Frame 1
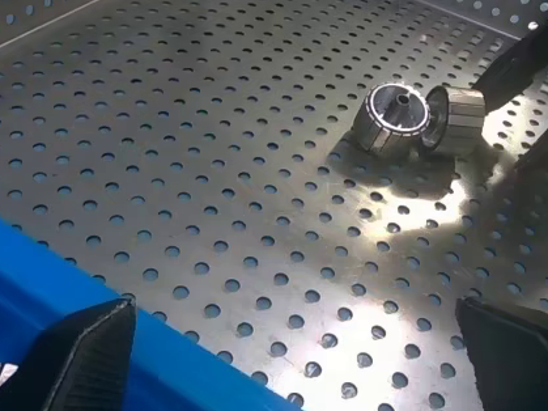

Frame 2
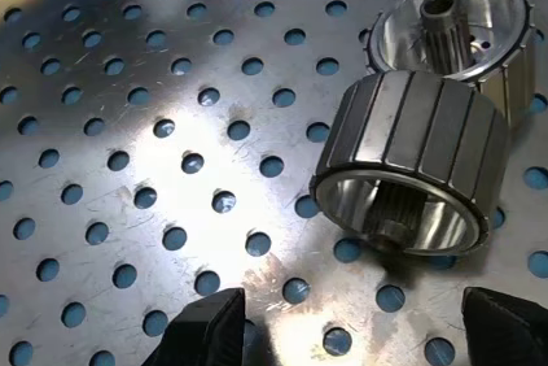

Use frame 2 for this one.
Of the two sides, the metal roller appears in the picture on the right.
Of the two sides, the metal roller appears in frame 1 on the right.
